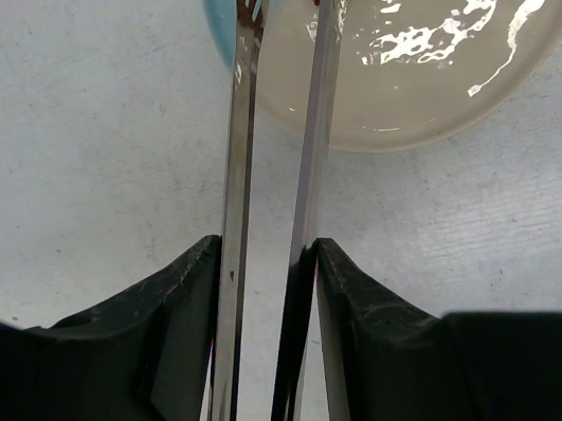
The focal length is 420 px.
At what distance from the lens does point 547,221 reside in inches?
9.50

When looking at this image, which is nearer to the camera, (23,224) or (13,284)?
(23,224)

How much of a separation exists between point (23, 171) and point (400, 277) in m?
0.323

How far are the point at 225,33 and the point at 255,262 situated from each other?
0.526 feet

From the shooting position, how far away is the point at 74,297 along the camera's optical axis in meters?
0.380

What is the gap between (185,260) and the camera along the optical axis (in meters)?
0.117

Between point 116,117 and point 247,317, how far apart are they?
0.601 ft

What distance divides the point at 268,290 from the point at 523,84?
0.693ft

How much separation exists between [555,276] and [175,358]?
0.814 ft

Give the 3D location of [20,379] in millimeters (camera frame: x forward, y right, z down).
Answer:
(42, -26, 17)

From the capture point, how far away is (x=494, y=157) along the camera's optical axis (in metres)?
0.241

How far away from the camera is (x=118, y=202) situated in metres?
0.335

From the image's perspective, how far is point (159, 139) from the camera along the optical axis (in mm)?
307

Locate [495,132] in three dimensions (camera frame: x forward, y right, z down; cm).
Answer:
(23.7, 12.4, -4.5)

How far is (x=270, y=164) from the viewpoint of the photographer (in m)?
0.286

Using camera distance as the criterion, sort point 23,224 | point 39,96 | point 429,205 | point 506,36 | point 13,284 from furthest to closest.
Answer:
1. point 13,284
2. point 23,224
3. point 39,96
4. point 429,205
5. point 506,36

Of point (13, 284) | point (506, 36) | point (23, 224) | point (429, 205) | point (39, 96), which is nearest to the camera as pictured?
point (506, 36)

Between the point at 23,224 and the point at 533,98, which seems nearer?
the point at 533,98

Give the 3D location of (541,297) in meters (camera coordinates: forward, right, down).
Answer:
(0.254, 0.160, 0.054)

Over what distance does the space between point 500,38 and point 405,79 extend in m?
0.052

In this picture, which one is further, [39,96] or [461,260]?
[39,96]

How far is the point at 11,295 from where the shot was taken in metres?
0.407

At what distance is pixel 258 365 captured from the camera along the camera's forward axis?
0.336 meters
